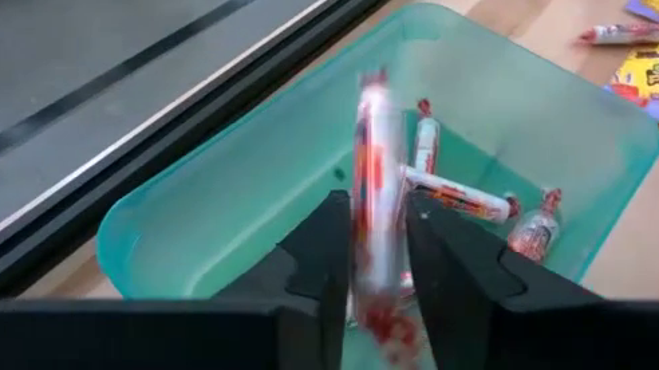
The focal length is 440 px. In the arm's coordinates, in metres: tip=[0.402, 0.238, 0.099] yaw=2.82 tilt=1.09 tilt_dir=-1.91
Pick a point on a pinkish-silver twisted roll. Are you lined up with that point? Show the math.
Pinkish-silver twisted roll: pixel (371, 177)
Going straight down, the gripper lands at: (380, 208)
Error right in the picture ≈ -0.002 m
Error up in the picture ≈ 0.003 m
Picture right, in the arm's axes = (cos(yaw), sin(yaw)) = (cos(2.82), sin(2.82)) = (-0.949, 0.316)
Picture up, in the arm's axes = (-sin(yaw), cos(yaw)) = (-0.316, -0.949)
Move = error right × picture right + error up × picture up = -0.002 × (-0.949, 0.316) + 0.003 × (-0.316, -0.949) = (0.001, -0.003) m
New position = tip + move = (0.402, 0.238) + (0.001, -0.003) = (0.403, 0.235) m
Length of the move = √(0.001² + (-0.003)²) = 0.003 m
Lined up (within 0.02 m)? 0.003 < 0.02, so yes
